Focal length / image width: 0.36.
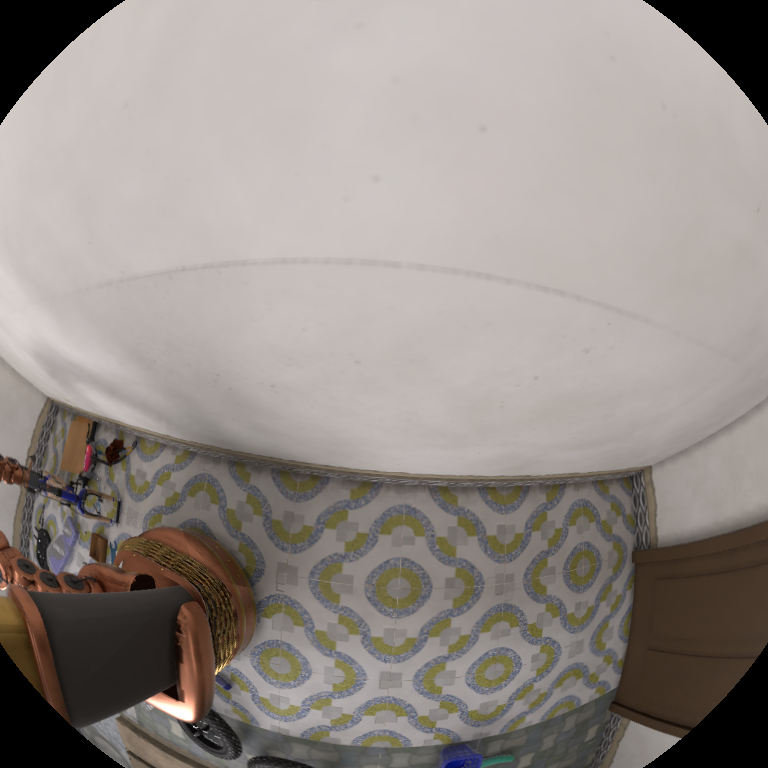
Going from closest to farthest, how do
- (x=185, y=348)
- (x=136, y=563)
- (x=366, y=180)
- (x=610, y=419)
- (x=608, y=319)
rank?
(x=366, y=180) < (x=608, y=319) < (x=185, y=348) < (x=610, y=419) < (x=136, y=563)

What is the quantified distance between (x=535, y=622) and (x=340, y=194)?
134.0 centimetres

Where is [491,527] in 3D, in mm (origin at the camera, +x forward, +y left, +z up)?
(905, -406, -542)

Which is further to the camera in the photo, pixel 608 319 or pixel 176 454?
pixel 176 454

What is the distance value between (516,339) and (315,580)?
0.974 m

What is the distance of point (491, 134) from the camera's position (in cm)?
11.3

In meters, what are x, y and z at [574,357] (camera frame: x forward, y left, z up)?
(0.291, -0.238, 0.033)

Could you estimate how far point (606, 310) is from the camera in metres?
0.218

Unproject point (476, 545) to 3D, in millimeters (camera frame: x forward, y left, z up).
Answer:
(871, -341, -595)

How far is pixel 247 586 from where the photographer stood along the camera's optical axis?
27.94 inches

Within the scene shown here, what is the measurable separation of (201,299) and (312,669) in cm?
116.5

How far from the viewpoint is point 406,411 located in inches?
17.96

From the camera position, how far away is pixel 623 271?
175 millimetres

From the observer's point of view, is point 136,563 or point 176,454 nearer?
point 136,563

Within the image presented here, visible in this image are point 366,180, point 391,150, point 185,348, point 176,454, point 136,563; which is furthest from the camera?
point 176,454

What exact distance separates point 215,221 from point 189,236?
3.6 cm

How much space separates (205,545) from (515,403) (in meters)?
0.992

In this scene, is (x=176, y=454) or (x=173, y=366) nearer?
(x=173, y=366)

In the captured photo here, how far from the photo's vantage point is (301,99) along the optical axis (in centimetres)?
10.0

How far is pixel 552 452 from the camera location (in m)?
0.626

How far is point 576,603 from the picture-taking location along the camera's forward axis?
0.708 metres

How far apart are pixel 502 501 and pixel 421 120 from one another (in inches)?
44.61

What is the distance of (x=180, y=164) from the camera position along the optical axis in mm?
124
